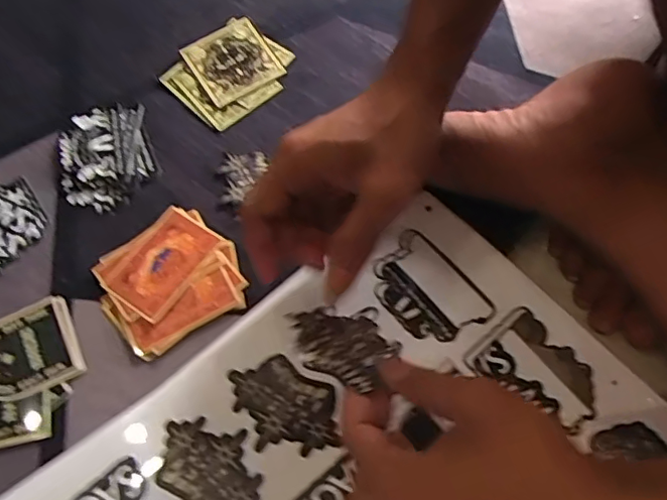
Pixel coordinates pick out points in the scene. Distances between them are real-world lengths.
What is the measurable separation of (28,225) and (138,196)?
0.280 ft

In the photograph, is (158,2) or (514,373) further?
(158,2)

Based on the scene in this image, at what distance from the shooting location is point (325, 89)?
479mm

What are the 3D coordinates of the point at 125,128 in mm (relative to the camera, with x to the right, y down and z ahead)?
(-170, -99, 461)

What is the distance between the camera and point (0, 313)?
0.409 m

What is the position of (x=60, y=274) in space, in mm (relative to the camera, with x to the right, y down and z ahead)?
(-204, 19, 422)

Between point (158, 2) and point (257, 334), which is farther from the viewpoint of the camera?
point (158, 2)

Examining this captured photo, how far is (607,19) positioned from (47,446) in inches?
21.88

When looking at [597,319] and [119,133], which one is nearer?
[597,319]

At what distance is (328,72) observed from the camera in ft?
1.582

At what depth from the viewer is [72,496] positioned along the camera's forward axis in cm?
33.1

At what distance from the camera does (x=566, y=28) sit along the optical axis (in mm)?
491

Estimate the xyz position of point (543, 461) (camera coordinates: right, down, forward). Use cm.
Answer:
(8.8, 8.8, 23.5)

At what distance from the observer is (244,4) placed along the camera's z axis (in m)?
0.507

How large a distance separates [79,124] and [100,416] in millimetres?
237

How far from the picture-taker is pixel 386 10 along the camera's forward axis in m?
0.503

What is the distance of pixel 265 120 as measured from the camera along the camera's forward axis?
0.470 m

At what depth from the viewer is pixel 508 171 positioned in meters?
0.360

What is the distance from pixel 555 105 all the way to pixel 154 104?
0.316m

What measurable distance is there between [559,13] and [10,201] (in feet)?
1.590

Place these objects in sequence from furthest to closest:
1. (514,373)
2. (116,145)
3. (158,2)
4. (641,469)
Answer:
(158,2), (116,145), (514,373), (641,469)

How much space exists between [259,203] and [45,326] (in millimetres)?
206

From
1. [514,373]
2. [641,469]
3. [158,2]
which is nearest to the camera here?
[641,469]
